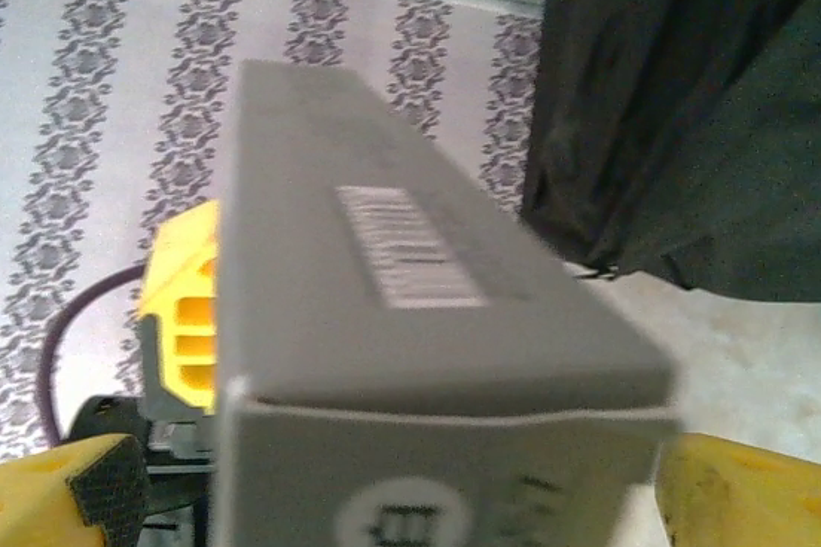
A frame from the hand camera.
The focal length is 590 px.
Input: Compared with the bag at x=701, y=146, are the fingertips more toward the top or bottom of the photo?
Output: Bottom
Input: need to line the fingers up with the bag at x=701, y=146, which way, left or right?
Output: Right
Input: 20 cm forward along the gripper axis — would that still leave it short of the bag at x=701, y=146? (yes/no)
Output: No
